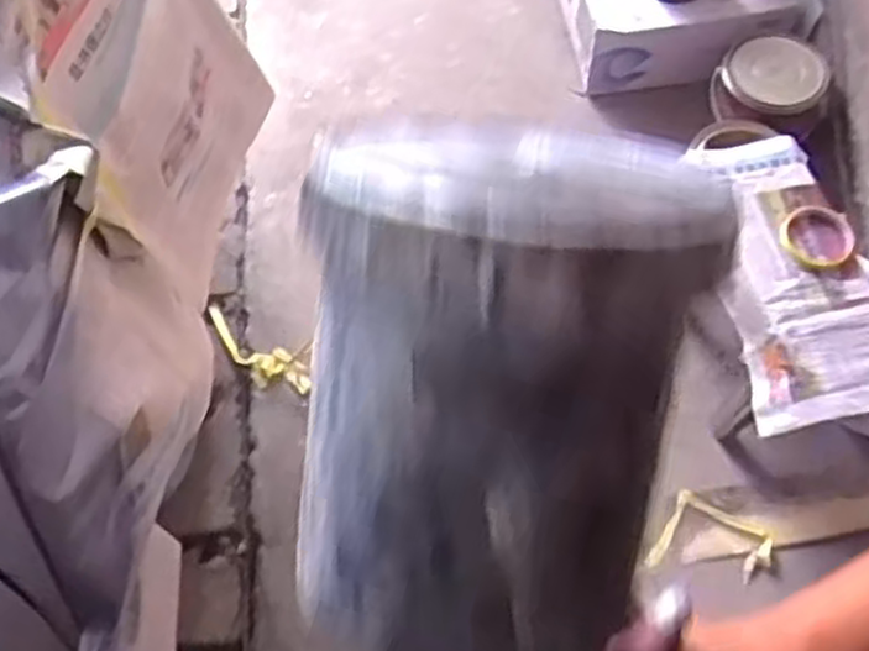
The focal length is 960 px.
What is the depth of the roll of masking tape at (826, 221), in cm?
121.3
